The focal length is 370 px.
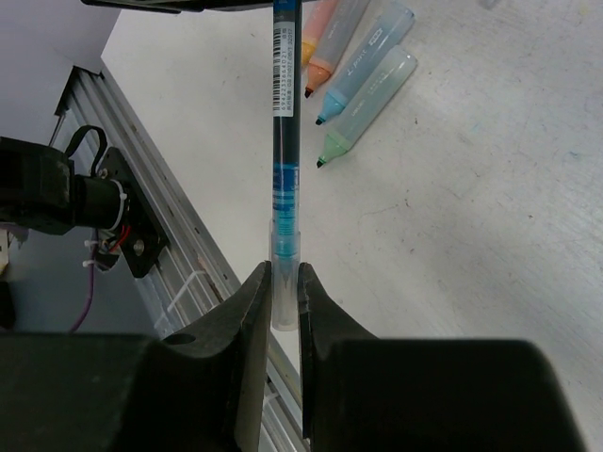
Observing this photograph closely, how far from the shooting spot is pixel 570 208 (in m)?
0.198

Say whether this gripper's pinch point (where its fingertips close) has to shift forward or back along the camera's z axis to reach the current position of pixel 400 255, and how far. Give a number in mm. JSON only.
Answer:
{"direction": "forward", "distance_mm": 103}

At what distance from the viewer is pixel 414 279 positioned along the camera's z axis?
24.5cm

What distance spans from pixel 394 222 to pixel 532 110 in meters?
0.106

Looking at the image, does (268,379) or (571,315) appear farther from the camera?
(268,379)

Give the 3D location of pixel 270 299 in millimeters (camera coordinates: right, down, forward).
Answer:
(-11, 25, 133)

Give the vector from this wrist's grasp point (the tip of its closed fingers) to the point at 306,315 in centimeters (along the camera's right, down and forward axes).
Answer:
(0.8, 0.4, -5.8)

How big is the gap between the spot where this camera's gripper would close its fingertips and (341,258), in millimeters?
136

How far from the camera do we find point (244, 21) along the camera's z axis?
38.0 centimetres

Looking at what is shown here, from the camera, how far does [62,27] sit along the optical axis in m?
0.575

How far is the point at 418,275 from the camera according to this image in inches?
9.60

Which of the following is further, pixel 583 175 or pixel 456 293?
pixel 456 293

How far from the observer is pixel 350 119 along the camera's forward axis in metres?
0.273

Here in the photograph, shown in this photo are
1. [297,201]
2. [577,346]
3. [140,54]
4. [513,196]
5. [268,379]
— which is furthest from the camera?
[140,54]

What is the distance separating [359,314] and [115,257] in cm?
36.4

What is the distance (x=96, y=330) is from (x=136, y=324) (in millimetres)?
101

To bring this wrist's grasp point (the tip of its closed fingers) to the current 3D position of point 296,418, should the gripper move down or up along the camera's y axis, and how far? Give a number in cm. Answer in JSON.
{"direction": "down", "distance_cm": 13.5}

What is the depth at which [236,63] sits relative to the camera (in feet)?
1.245

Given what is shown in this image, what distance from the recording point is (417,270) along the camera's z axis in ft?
0.802

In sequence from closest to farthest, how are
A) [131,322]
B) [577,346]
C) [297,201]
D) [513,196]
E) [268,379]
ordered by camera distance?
[297,201]
[577,346]
[513,196]
[268,379]
[131,322]

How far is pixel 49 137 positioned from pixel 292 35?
0.726 m

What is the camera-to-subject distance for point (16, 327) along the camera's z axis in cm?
68.6

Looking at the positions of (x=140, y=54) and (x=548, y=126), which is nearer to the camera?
(x=548, y=126)

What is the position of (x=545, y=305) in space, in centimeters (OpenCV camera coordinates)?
(13.3, 4.1, 20.0)

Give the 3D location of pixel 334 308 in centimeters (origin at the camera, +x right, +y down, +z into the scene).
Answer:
(0.9, 2.0, 9.8)

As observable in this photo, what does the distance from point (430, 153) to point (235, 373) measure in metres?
0.221

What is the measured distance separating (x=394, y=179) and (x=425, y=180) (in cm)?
2.2
